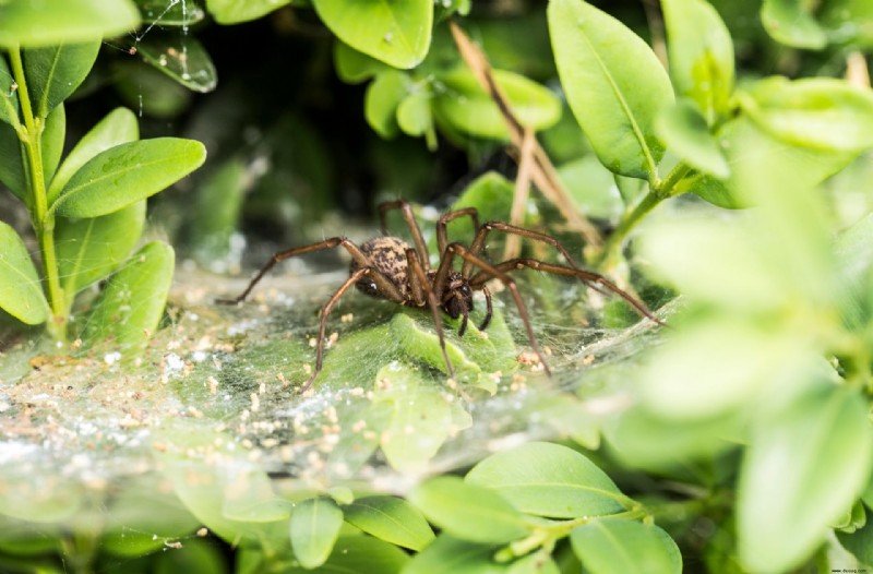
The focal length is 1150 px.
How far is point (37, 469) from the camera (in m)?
0.13
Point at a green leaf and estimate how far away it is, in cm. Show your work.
Location: (549, 481)
Edges: (473, 467), (626, 499)
Apparent size = sqrt((626 - 473)^2 + (499 - 467)^2) = 156 px
Real size: about 1.7 cm
Distance = focal length * real size / apparent size = 1150 * 1.7 / 156 = 12.5 cm
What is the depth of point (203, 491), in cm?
12.2
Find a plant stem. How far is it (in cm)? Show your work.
Location: (39, 200)
Edges: (15, 47), (61, 339)
Apparent size = sqrt((61 - 15)^2 + (339 - 47)^2) = 296 px
Real size: about 3.5 cm
Distance = focal length * real size / apparent size = 1150 * 3.5 / 296 = 13.6 cm
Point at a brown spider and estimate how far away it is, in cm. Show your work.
Location: (441, 283)
Edges: (222, 299), (660, 322)
Apparent size = sqrt((660 - 222)^2 + (322 - 299)^2) = 439 px
Real size: about 6.1 cm
Distance = focal length * real size / apparent size = 1150 * 6.1 / 439 = 16.0 cm
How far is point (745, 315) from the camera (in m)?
0.09
